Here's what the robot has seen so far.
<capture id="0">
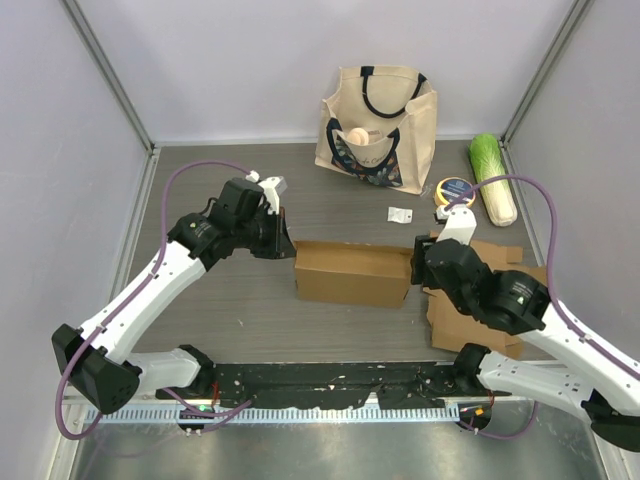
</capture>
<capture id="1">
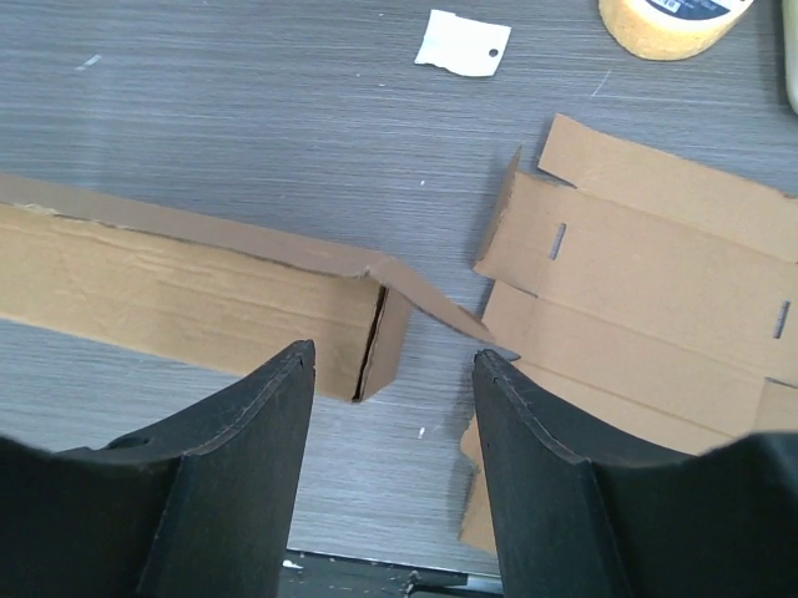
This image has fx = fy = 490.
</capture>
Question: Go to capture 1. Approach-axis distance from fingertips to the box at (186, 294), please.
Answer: around 4.7 cm

